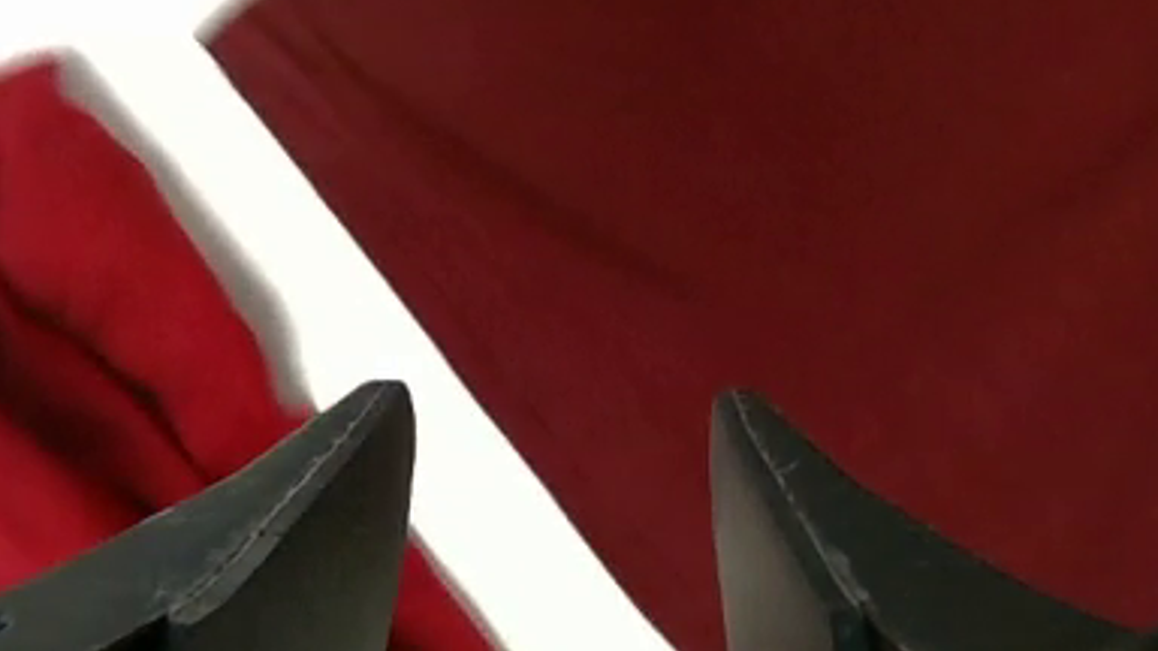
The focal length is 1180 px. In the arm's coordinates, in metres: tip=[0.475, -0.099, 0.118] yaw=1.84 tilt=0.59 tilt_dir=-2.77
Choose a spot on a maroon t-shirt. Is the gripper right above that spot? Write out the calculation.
Maroon t-shirt: at (1014, 40)
Spot straight below the gripper: (608, 227)
Error right in the image ≈ 0.075 m
Error up in the image ≈ 0.038 m
Image right, in the arm's axes = (cos(yaw), sin(yaw)) = (cos(1.84), sin(1.84)) = (-0.266, 0.964)
Image up, in the arm's axes = (-sin(yaw), cos(yaw)) = (-0.964, -0.266)
Move = error right * image right + error up * image up = 0.075 * (-0.266, 0.964) + 0.038 * (-0.964, -0.266) = (-0.057, 0.062) m
Goal = tip + move = (0.475, -0.099) + (-0.057, 0.062) = (0.418, -0.037) m
Distance to move = sqrt((-0.057)^2 + 0.062^2) = 0.084 m
Lined up (within 0.02 m)? 0.084 >= 0.02, so no
